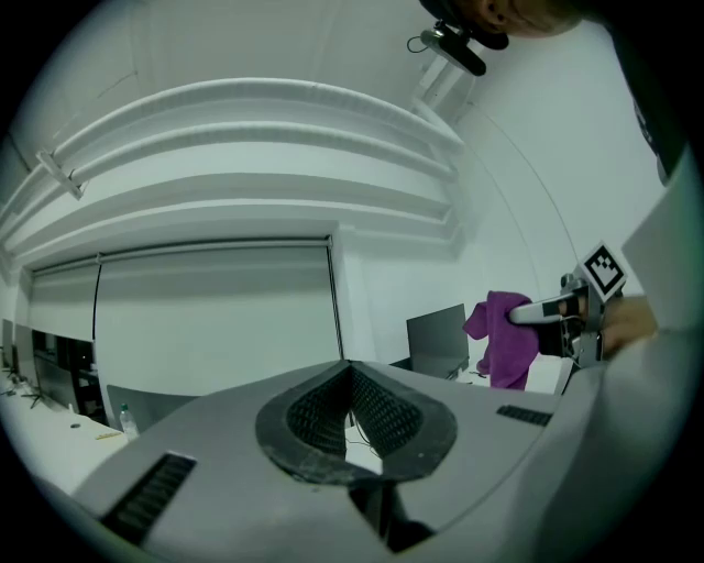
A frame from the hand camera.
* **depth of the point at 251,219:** 29.2 in.
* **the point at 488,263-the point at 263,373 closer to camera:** The point at 263,373.
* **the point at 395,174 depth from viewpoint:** 41.9 in.
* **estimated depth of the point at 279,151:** 30.8 in.
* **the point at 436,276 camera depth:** 43.1 in.
